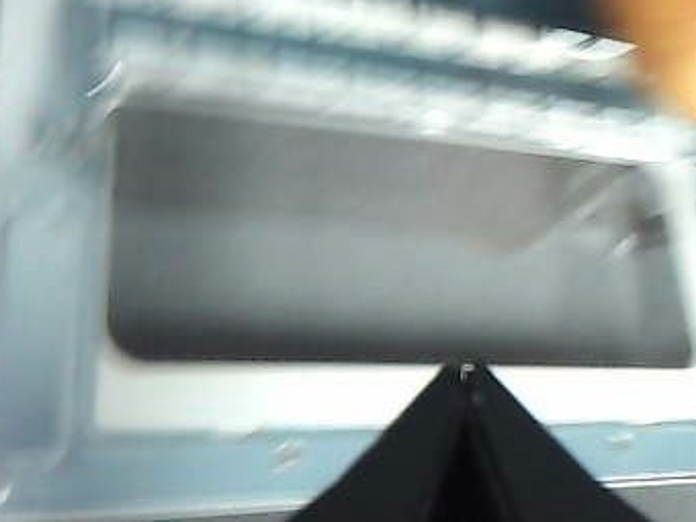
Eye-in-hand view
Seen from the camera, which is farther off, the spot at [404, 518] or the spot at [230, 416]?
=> the spot at [230, 416]
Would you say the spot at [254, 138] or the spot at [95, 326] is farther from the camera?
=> the spot at [254, 138]
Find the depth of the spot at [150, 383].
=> 0.270 m
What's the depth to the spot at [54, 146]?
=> 0.273 m
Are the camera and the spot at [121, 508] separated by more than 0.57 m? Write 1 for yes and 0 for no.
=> 0
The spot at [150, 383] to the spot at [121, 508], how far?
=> 0.034 m
